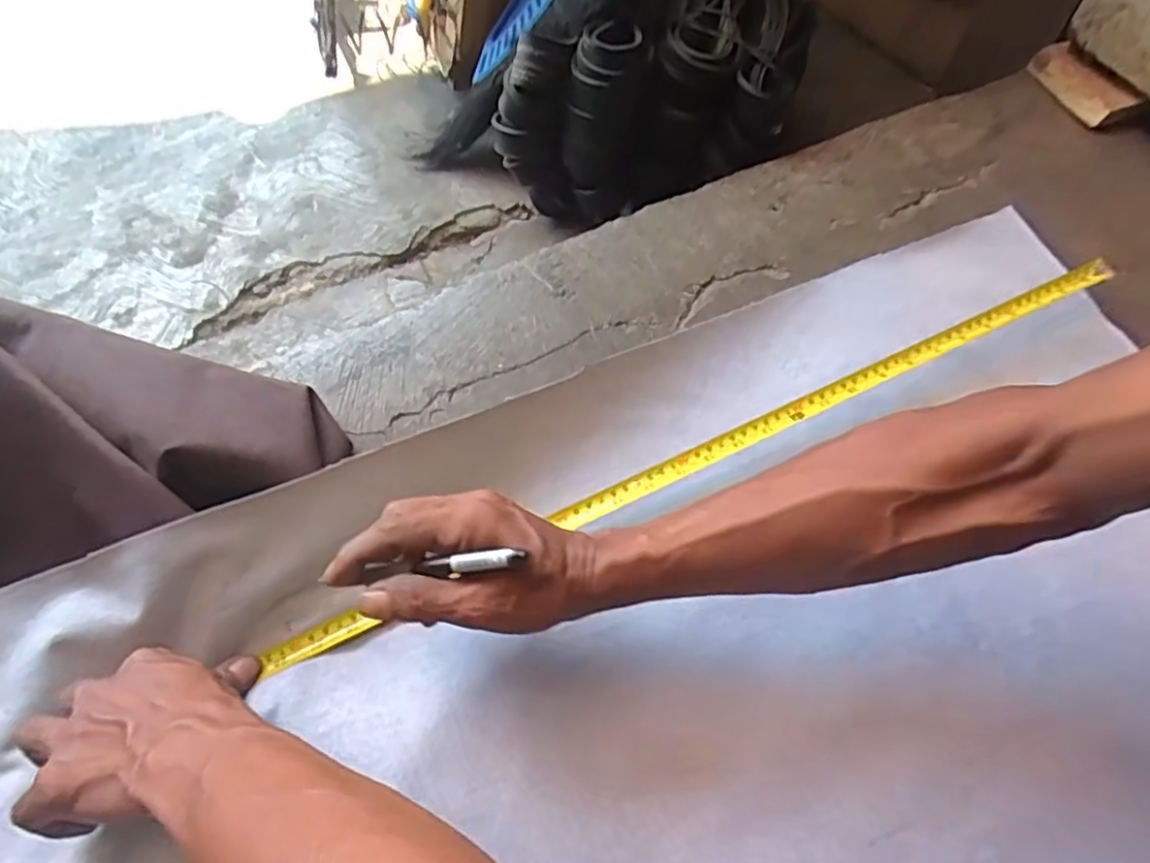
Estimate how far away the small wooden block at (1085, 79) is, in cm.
69.8
